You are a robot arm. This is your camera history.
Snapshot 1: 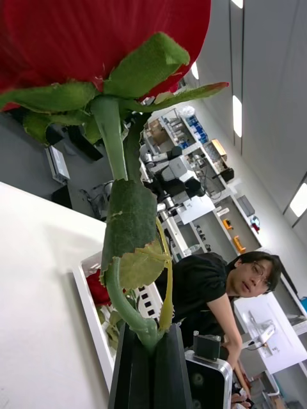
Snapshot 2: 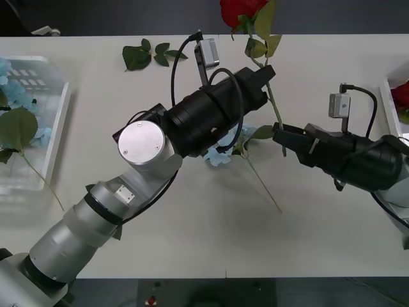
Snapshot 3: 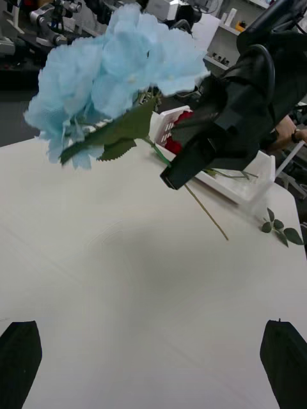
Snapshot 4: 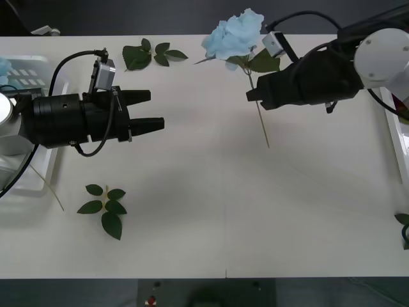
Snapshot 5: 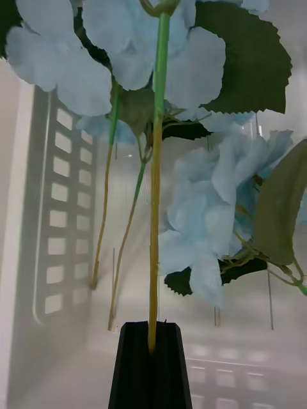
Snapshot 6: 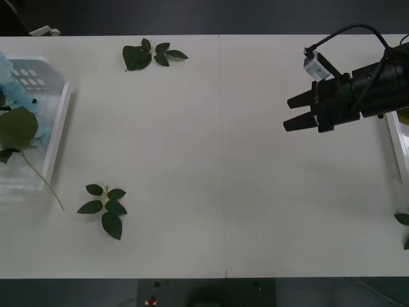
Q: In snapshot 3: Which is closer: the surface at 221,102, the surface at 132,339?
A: the surface at 221,102
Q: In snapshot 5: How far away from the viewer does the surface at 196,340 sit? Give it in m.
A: 0.24 m
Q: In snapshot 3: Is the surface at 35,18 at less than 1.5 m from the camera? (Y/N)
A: N
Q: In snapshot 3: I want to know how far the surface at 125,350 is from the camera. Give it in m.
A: 0.31 m
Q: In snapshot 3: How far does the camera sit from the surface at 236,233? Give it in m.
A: 0.61 m
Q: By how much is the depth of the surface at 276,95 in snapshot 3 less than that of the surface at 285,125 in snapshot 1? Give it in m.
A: 3.60 m
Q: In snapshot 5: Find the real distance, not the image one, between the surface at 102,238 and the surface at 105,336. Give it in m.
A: 0.10 m
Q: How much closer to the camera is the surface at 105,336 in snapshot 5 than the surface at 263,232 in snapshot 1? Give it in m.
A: 4.95 m
